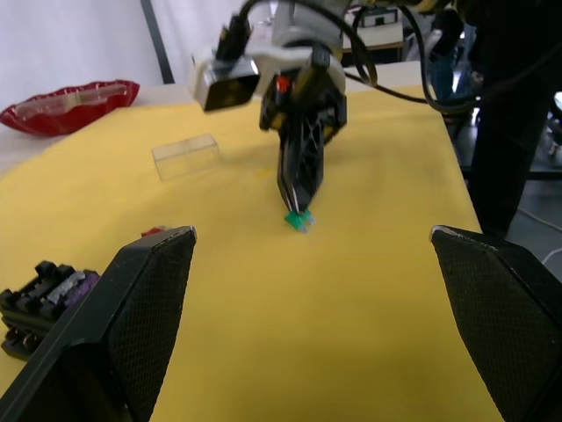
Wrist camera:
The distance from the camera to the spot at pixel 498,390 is 3 in.
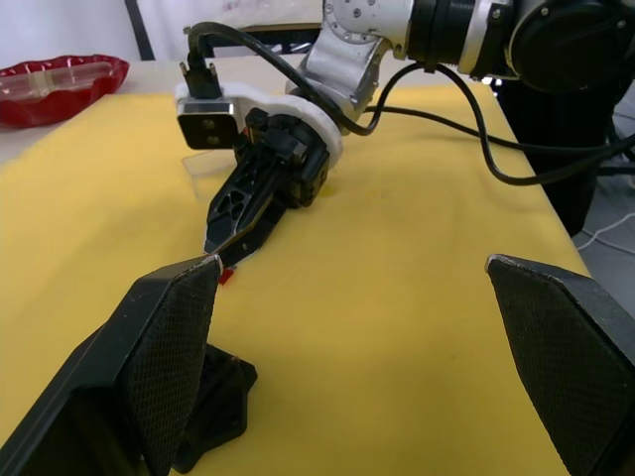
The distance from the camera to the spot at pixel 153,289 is 3 in.
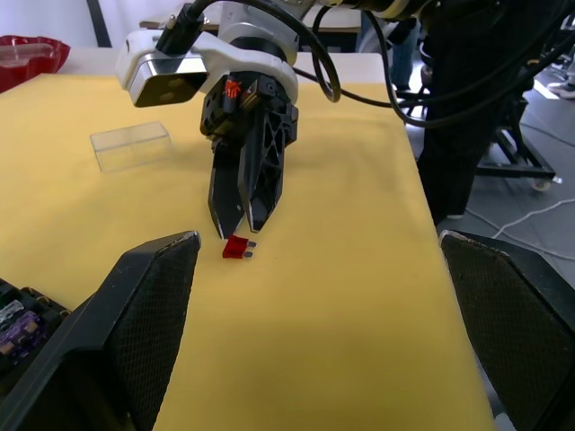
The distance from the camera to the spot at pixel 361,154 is 13 in.
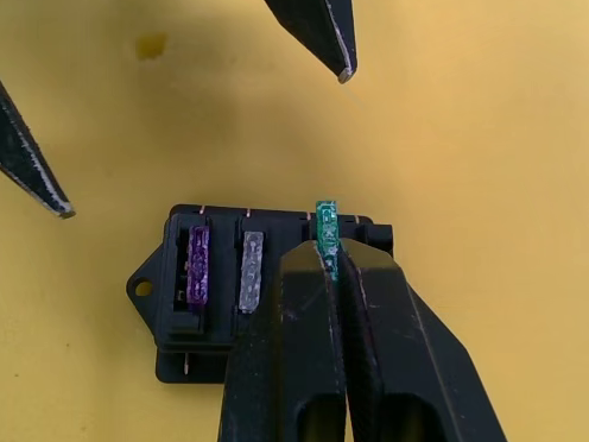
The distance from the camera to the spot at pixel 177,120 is 6 in.
